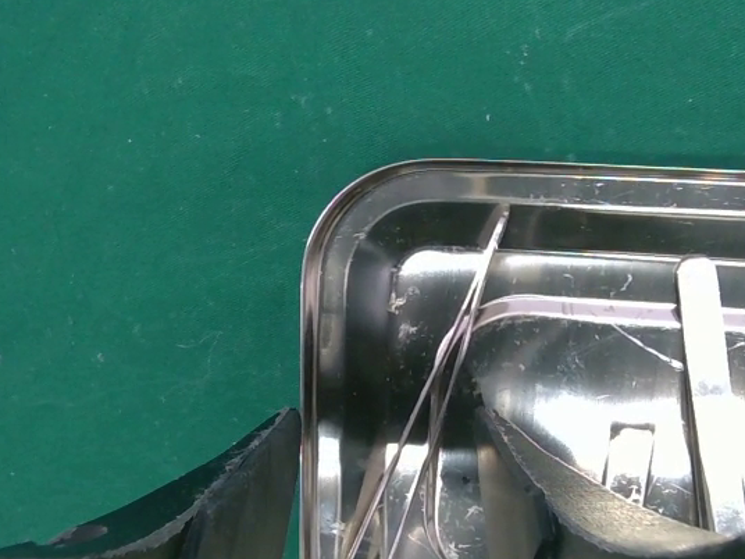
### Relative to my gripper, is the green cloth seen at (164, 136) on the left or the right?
left

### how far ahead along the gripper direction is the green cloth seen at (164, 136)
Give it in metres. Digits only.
0.06

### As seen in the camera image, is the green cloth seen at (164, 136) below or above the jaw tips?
above

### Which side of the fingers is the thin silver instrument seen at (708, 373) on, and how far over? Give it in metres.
right 0.09

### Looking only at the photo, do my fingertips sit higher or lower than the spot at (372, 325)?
lower

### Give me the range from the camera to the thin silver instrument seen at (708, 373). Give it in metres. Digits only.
0.14

